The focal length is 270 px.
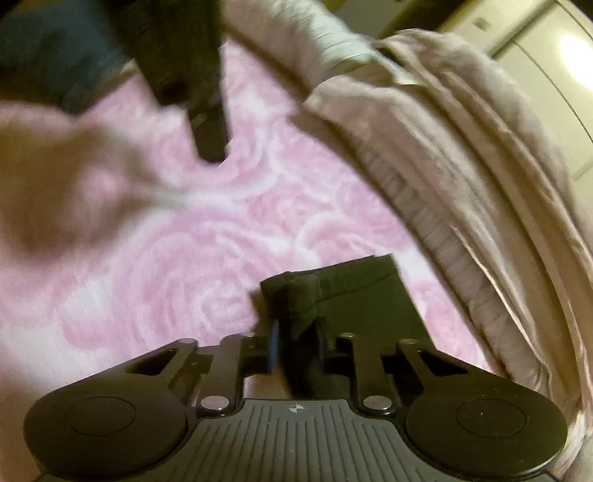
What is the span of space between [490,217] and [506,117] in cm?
14.5

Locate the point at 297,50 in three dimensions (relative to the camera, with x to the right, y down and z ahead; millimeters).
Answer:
(17, -340, 380)

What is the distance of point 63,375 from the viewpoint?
0.289 ft

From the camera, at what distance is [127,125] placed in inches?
7.15

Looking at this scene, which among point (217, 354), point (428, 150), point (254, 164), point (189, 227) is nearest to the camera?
point (217, 354)

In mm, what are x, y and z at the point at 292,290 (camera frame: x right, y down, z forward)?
(3, 18, 142)

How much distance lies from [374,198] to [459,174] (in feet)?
0.395

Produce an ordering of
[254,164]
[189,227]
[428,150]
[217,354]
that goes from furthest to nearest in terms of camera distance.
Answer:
1. [428,150]
2. [254,164]
3. [189,227]
4. [217,354]

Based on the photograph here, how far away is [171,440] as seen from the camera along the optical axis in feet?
0.143

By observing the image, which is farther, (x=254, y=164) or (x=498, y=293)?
(x=498, y=293)

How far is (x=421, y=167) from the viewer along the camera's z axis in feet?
1.042

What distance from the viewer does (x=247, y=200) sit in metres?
0.208

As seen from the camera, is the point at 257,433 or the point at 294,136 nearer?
the point at 257,433

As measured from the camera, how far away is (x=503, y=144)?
0.868ft

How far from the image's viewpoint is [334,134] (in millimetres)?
361

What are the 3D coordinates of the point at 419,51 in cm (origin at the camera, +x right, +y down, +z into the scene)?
(18.9, -28.9, 28.8)

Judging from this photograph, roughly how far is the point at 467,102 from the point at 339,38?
0.732ft

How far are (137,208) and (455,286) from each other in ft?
1.254

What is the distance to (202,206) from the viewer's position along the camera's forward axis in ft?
0.603

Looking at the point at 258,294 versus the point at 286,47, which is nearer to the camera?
the point at 258,294

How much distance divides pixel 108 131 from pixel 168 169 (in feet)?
0.211

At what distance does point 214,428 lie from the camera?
5.0 centimetres

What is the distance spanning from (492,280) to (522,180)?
144mm
